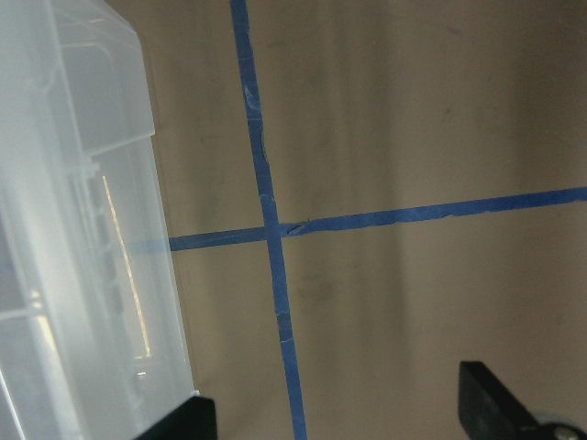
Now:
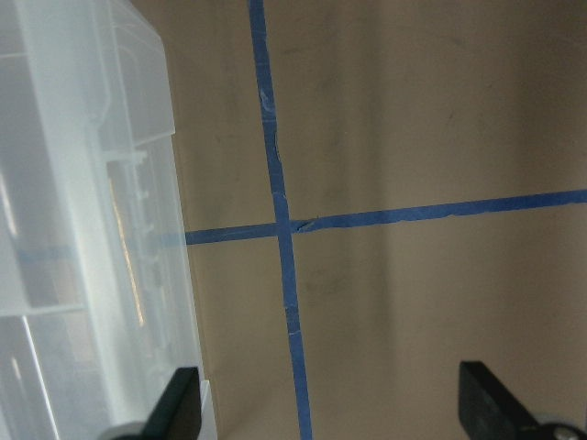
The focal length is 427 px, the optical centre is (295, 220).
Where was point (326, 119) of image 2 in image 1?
[315, 116]
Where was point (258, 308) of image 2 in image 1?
[248, 315]
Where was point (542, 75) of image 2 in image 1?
[545, 65]
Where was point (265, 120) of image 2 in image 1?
[250, 119]
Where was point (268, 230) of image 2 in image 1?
[256, 234]
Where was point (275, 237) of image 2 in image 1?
[264, 242]
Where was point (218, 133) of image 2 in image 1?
[201, 133]
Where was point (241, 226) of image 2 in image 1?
[228, 231]
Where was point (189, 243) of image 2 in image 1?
[173, 249]
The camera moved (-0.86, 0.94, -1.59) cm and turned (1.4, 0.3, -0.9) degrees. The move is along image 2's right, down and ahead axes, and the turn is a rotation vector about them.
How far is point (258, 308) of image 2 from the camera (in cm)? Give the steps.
Match in image 1: (248, 315)
Lens distortion: small
With the camera's turn undone = (248, 315) rotated by (-1.4, -0.3, 0.9) degrees = (244, 325)
Parallax in y = 325 - 308 = 17 px
Pixels from centre = 325 - 220 = 105 px
Depth = (focal length * move down - pixels from centre * move ahead) / parallax = (427 * 0.94 - 105 * (-1.59)) / 17 = (401.38 - (-166.95)) / 17 = 568.33 / 17 = 33.4 cm
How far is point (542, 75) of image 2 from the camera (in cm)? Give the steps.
Match in image 1: (545, 65)
Lens distortion: small
With the camera's turn undone = (545, 65) rotated by (-1.4, -0.3, 0.9) degrees = (542, 81)
Parallax in y = 81 - 75 = 6 px, too small to triangulate
Depth ≈ 28.7 cm
